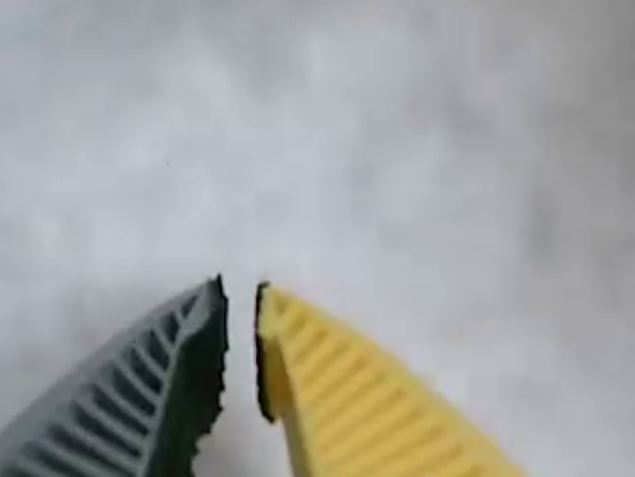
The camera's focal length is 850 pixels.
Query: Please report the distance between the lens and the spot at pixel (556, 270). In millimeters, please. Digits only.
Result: 149
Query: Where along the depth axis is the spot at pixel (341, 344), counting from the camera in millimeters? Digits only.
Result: 117
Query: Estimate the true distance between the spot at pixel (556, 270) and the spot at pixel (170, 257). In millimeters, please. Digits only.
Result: 70
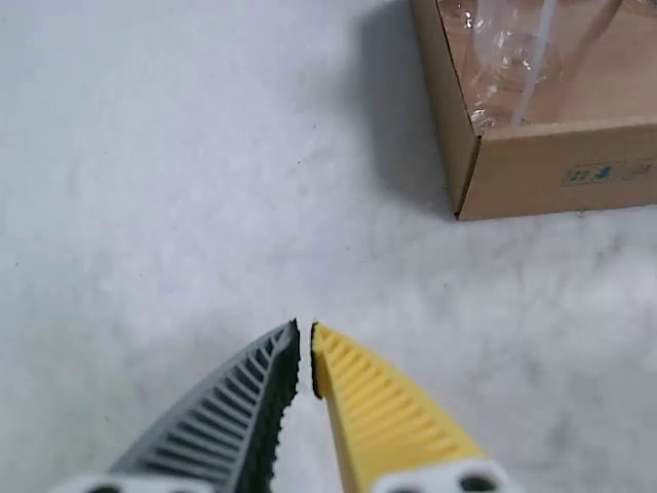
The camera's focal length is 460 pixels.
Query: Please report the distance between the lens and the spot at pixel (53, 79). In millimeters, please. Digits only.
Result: 275
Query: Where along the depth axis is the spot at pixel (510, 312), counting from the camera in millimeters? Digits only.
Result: 179
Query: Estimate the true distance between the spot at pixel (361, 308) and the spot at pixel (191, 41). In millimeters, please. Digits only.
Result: 198
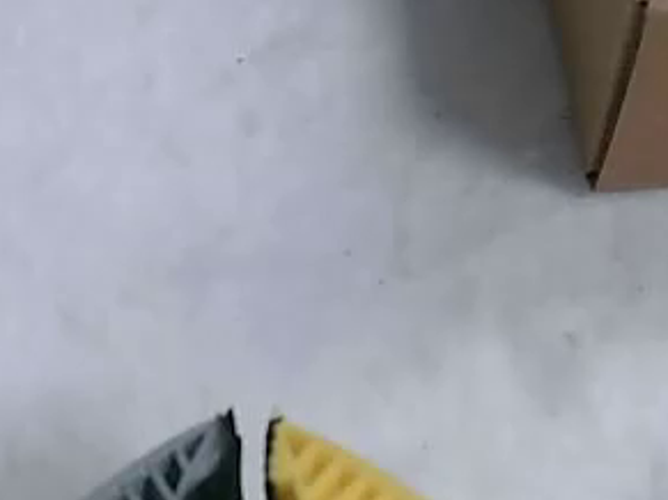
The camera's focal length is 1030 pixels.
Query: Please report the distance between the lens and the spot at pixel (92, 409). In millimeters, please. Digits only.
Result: 190
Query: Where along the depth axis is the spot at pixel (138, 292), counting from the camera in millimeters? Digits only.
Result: 201
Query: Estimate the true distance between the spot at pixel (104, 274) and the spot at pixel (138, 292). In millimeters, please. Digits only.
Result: 9
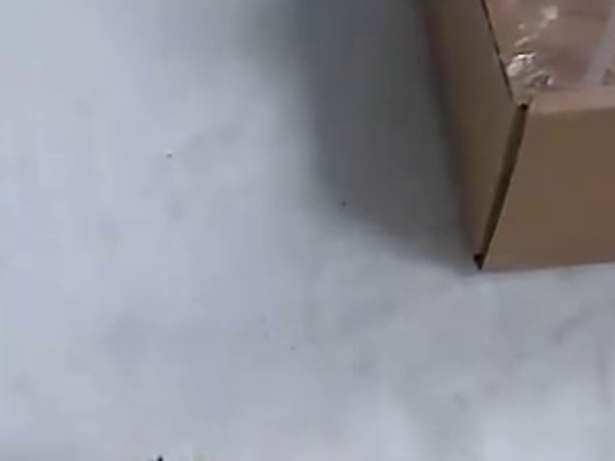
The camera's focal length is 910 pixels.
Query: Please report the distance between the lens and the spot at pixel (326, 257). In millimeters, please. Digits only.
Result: 209
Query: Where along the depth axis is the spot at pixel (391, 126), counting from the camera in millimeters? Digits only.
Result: 229
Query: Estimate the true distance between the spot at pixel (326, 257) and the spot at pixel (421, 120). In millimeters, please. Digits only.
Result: 45
